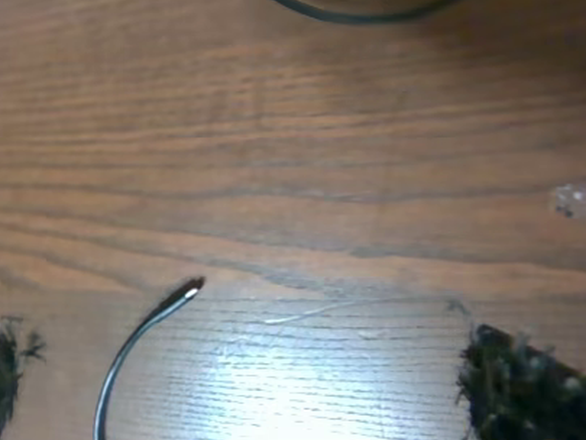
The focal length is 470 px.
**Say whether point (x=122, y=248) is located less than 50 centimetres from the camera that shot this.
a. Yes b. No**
a

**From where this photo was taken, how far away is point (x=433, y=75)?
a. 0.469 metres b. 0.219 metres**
b

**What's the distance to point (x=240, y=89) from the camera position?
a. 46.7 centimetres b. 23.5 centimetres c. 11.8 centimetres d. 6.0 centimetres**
b

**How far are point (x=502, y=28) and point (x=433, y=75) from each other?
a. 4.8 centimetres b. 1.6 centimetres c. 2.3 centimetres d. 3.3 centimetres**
d

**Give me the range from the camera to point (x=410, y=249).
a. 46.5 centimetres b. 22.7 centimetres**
b

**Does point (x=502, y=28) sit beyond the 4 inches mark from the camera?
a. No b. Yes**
b

